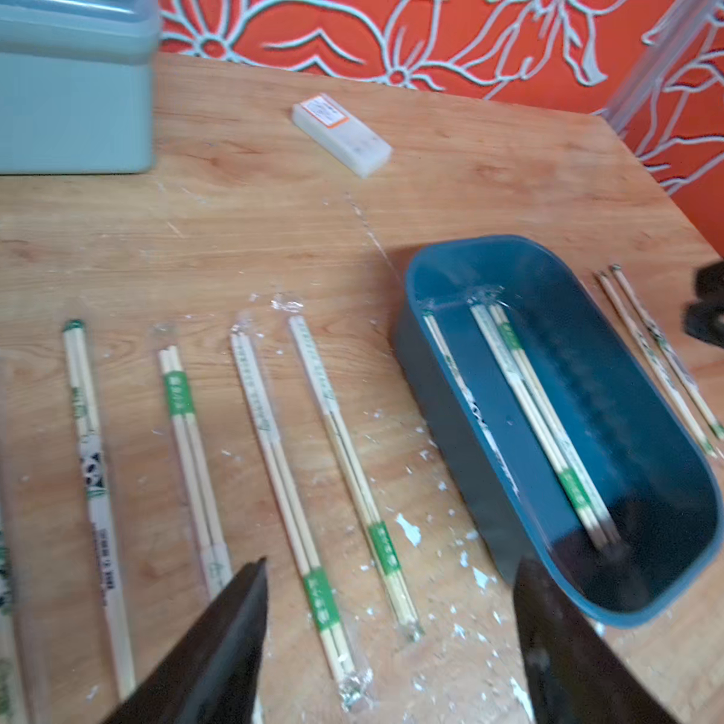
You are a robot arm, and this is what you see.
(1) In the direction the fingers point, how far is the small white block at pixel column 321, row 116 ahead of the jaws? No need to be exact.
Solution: around 0.41 meters
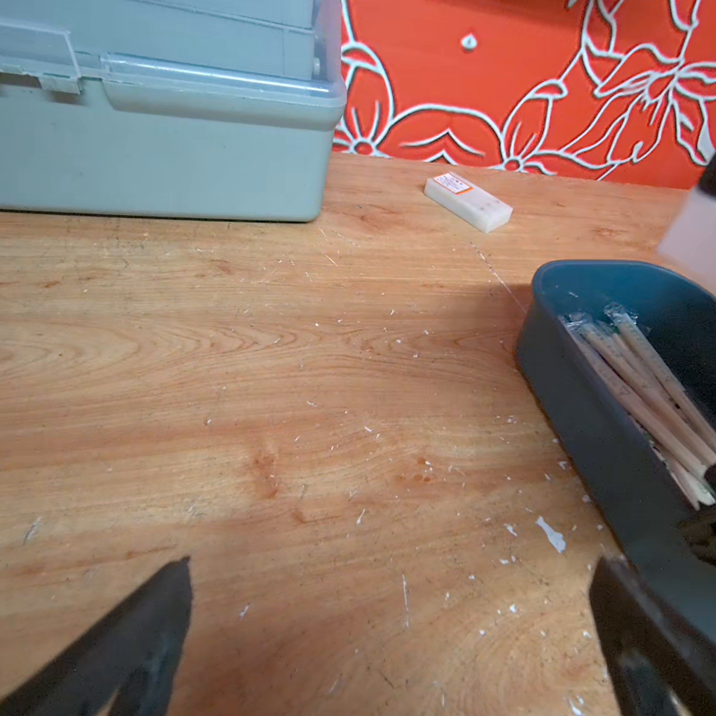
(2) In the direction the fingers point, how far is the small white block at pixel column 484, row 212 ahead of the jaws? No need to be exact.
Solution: around 0.40 meters
